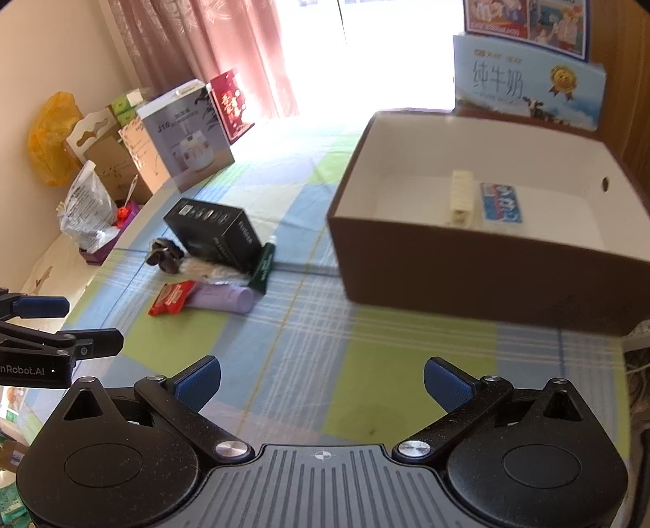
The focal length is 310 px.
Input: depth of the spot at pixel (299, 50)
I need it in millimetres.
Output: About 1267 mm from the camera.
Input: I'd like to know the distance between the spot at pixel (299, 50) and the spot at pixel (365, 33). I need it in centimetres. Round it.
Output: approx 36 cm
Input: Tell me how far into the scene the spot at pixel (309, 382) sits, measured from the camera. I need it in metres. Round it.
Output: Estimated at 0.28 m.
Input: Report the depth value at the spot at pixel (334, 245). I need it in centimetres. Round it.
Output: 27 cm.
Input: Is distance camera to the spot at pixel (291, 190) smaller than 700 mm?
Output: Yes
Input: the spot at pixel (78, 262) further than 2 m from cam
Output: No
